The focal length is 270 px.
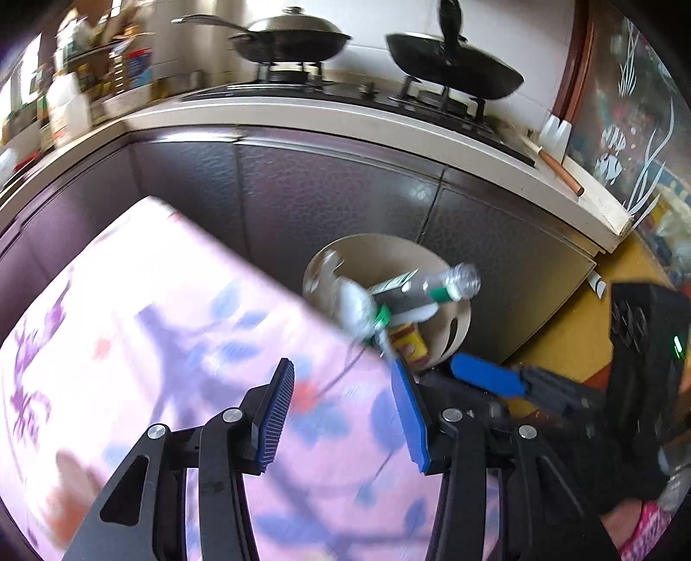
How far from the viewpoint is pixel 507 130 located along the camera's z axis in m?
0.451

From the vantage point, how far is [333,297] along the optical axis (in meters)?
0.341

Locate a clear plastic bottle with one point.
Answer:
[449,283]

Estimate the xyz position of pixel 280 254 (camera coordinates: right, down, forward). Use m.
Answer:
(-0.141, -0.098, 0.602)

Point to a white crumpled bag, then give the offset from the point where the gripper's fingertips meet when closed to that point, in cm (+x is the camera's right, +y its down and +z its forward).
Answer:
(354, 302), offset (1.8, -2.7, 21.2)

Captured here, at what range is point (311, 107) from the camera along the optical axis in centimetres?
32.5

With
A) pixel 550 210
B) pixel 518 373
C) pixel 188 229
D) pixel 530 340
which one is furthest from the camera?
pixel 530 340

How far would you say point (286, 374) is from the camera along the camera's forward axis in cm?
10.9

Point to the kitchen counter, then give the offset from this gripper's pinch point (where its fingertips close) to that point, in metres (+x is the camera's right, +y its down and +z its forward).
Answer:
(345,116), offset (0.007, -0.300, 0.193)

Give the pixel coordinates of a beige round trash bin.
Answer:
[457,319]

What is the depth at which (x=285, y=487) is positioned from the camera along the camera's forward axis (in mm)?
147

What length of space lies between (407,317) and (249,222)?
413mm

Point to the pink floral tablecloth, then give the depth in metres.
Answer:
(172,345), 0.197 metres

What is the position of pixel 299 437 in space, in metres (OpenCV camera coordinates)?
(-0.030, 0.103, 0.172)

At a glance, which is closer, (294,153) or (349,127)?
(349,127)

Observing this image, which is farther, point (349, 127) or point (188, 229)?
point (349, 127)

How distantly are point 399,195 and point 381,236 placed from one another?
3.62 inches

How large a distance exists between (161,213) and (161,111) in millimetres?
324

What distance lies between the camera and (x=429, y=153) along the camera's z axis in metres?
0.331

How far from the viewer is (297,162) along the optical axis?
16.58 inches

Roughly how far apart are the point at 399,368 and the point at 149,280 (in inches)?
10.63

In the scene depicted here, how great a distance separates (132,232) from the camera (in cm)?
27.1
